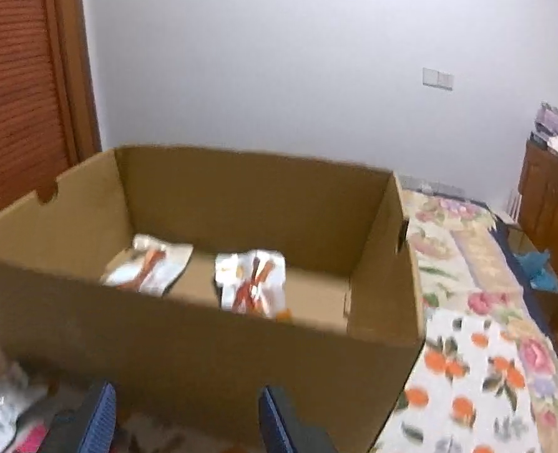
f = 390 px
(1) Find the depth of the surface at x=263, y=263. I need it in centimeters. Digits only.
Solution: 38.8
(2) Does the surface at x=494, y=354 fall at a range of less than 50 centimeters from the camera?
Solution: Yes.
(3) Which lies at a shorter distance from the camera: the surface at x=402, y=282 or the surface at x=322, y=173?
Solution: surface at x=402, y=282
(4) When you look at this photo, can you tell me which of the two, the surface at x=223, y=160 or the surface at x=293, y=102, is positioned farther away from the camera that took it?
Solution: surface at x=293, y=102
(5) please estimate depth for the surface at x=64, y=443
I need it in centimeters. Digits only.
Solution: 6.9
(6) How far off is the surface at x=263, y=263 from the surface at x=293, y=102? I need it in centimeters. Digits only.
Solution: 177.8
